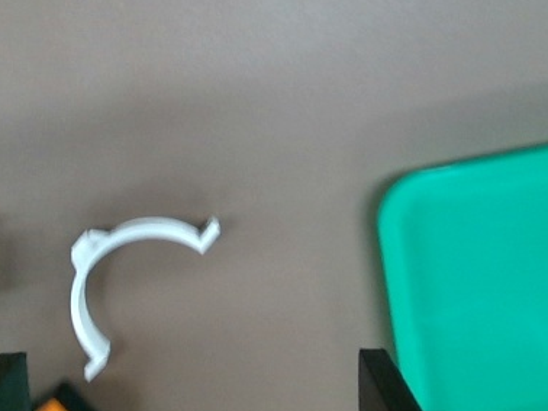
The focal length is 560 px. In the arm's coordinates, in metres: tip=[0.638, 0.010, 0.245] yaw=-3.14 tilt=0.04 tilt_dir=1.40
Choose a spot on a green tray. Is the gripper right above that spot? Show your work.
Green tray: at (538, 263)
Going straight down, the gripper lands at: (215, 184)
Error right in the picture ≈ 0.246 m
Error up in the picture ≈ -0.065 m
Picture right, in the arm's axes = (cos(yaw), sin(yaw)) = (cos(-3.14), sin(-3.14)) = (-1.000, -0.002)
Picture up, in the arm's axes = (-sin(yaw), cos(yaw)) = (0.002, -1.000)
Move = error right * picture right + error up * picture up = 0.246 * (-1.000, -0.002) + (-0.065) * (0.002, -1.000) = (-0.246, 0.065) m
Target = tip + move = (0.638, 0.010) + (-0.246, 0.065) = (0.392, 0.075) m
Length of the move = sqrt((-0.246)^2 + 0.065^2) = 0.254 m
Lined up (within 0.02 m)? 0.254 >= 0.02, so no
